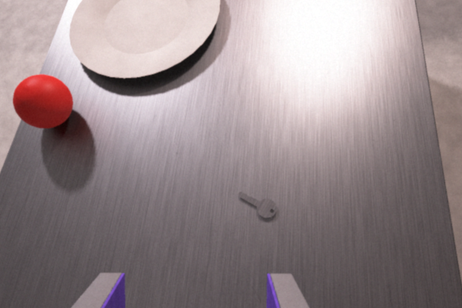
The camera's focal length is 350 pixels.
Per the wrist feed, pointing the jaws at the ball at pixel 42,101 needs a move up.
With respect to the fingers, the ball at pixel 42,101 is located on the left.
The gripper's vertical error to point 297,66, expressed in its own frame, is 14 cm up.
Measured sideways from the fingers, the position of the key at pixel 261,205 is 5 cm right.
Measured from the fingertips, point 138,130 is 31 cm away.
